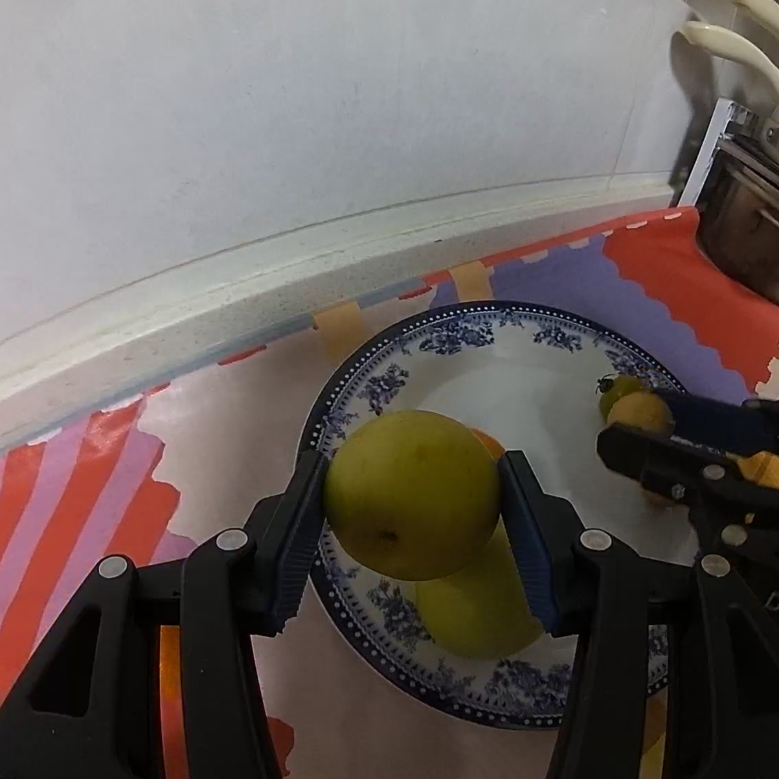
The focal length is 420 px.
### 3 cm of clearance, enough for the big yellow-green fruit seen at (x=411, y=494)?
No.

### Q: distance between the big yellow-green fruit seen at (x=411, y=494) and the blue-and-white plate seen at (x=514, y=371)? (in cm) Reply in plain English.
The segment joining the big yellow-green fruit seen at (x=411, y=494) and the blue-and-white plate seen at (x=514, y=371) has a length of 14.3 cm.

